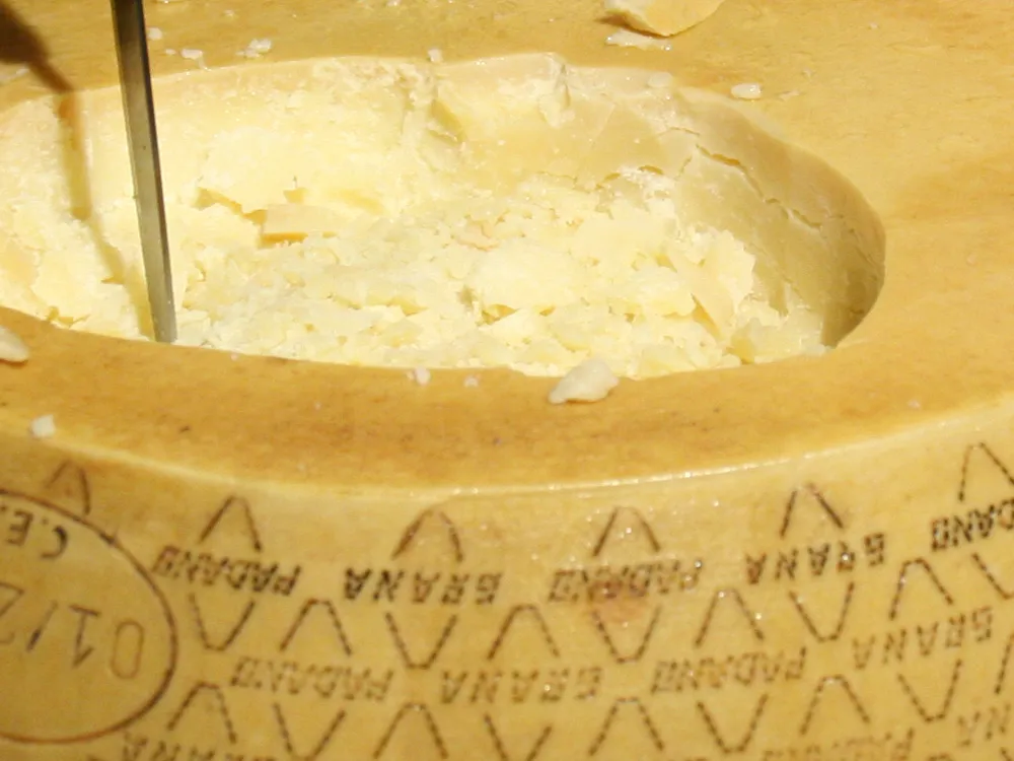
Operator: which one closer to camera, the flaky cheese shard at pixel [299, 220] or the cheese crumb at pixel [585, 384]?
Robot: The cheese crumb is in front.
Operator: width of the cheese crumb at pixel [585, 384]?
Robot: Around 12 mm across.
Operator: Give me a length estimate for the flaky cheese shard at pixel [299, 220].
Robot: around 33 mm
